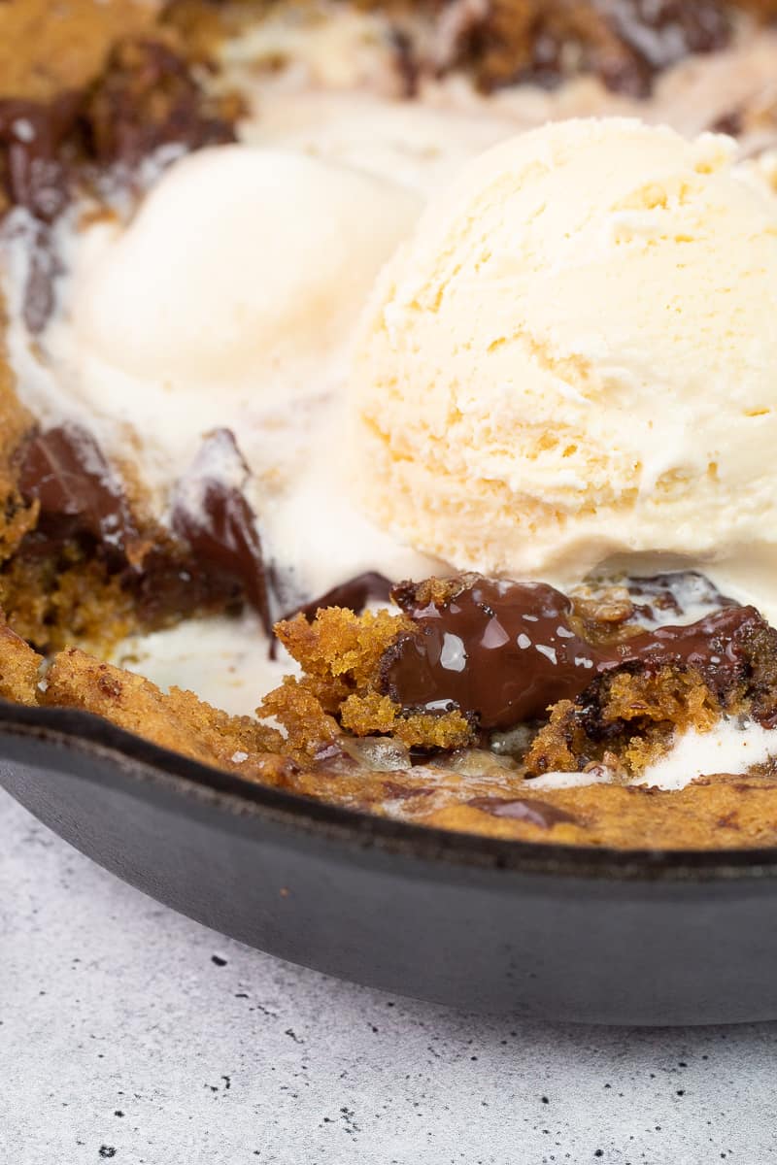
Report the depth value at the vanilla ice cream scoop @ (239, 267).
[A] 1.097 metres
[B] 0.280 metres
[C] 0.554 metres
B

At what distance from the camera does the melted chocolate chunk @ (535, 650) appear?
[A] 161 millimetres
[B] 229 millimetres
B

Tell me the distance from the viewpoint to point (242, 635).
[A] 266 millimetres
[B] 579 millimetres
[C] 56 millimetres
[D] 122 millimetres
A

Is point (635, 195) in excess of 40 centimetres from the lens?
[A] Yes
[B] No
B

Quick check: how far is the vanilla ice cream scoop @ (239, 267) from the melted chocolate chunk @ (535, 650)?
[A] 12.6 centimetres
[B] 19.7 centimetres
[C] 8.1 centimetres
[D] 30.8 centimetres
C

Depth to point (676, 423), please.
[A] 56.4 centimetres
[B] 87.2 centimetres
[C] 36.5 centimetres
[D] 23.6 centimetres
D

